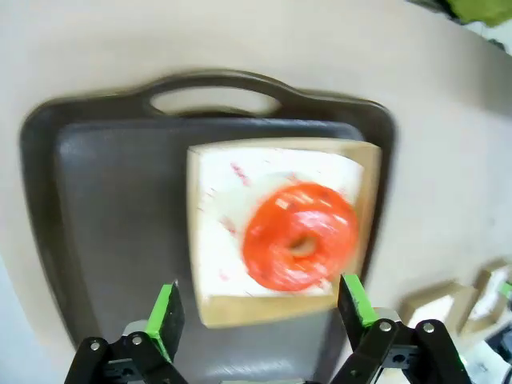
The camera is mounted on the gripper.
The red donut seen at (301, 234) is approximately 3.5 in in width.
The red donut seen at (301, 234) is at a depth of 8.1 in.
